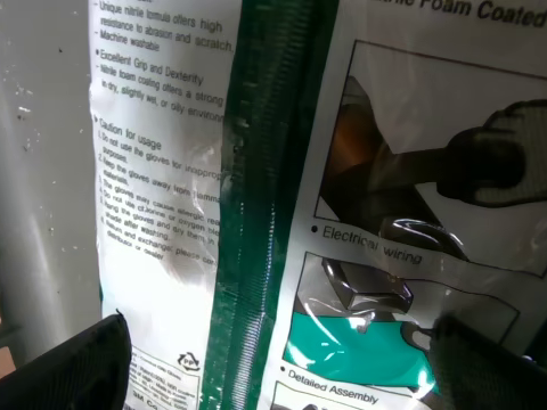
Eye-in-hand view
> Given the point at (46, 374) and the green-and-white glove package at pixel (405, 171), return the one closer to the camera.
point at (46, 374)
> Please report the distance between the lens and the point at (409, 134). Measure in millimeters.
83
> Given 60 mm, is the point at (430, 327) nearer the camera than that? Answer yes or no.
no
> Find the real distance, not the image one, between the green-and-white glove package at pixel (405, 171) and the point at (386, 108). Measure in millimeters.
15
> Hey, which is nearer the camera, the point at (318, 363) or the point at (386, 108)?
point at (386, 108)
> Tell me how far into the scene the point at (361, 238) sits, measured from the camera. Measure in millimeters.
91
